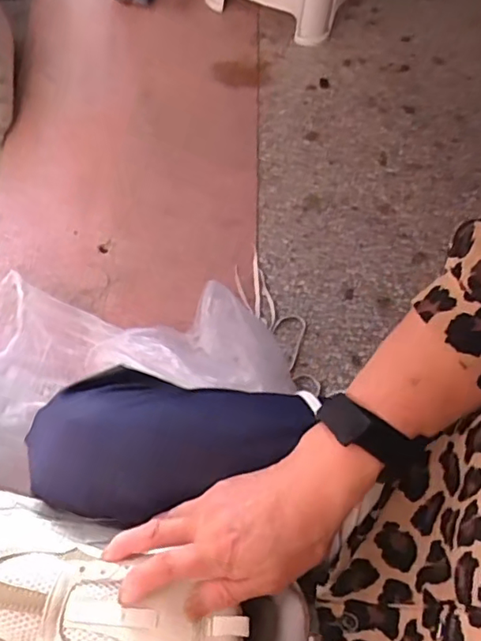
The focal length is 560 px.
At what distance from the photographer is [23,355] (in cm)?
89.8

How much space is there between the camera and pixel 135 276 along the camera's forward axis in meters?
1.018

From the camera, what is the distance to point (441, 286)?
33.8 centimetres

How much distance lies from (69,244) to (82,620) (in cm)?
81.4

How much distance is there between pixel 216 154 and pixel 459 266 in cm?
88.6

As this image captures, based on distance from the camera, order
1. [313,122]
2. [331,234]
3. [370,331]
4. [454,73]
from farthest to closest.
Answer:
[454,73]
[313,122]
[331,234]
[370,331]

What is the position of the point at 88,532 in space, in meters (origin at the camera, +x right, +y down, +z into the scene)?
(-0.109, 0.151, 0.380)

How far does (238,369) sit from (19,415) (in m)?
0.343

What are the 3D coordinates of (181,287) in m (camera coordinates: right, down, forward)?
(-0.111, -0.055, 1.018)

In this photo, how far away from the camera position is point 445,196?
1186mm

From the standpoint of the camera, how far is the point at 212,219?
1.099 m

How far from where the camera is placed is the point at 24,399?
32.80 inches

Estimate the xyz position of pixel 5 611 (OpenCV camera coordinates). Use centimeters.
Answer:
(-14.3, 17.7, 31.8)

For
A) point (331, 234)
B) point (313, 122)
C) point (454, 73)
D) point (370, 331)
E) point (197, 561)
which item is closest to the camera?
point (197, 561)

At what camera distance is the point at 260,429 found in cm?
41.2

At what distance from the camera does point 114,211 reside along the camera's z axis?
107.6 cm

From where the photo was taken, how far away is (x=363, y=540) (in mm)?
375

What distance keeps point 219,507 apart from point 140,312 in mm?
682

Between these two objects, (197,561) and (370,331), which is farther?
(370,331)

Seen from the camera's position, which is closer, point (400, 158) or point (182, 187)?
point (182, 187)

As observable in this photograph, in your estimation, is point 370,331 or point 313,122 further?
point 313,122

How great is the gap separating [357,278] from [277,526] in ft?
2.603

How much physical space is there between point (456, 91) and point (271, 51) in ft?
1.386
